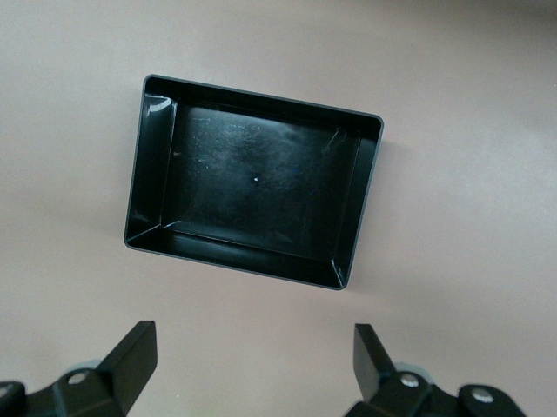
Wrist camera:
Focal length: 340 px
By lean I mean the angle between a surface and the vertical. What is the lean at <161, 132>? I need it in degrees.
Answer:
4 degrees
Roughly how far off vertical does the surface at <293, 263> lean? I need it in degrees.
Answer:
3 degrees
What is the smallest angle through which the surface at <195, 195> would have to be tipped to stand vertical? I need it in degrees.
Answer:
90 degrees
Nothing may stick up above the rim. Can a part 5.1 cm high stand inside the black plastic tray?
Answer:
yep
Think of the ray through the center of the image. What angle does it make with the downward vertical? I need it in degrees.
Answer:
8 degrees
